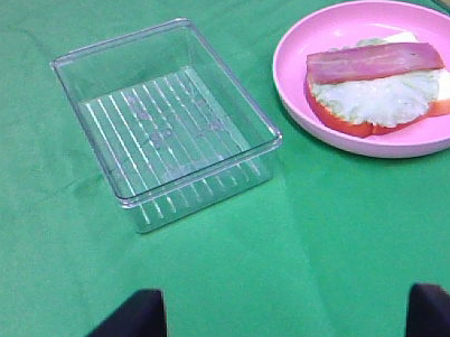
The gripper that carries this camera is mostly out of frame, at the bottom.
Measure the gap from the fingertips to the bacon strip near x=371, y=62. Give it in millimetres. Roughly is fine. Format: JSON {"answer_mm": 429}
